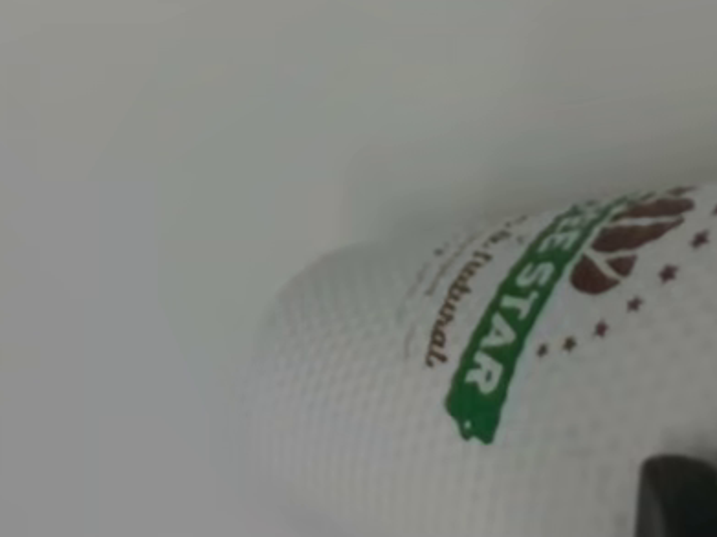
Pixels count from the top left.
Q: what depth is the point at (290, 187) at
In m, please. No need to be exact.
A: I'd estimate 0.28 m.
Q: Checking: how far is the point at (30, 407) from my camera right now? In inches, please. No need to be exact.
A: About 14 in from the camera.
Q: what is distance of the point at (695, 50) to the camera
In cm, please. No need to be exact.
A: 21 cm from the camera.
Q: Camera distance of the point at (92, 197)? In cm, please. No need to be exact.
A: I'd estimate 33 cm.
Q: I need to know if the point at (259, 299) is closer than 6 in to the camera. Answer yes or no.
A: No
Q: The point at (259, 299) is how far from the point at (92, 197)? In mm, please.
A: That's roughly 68 mm.
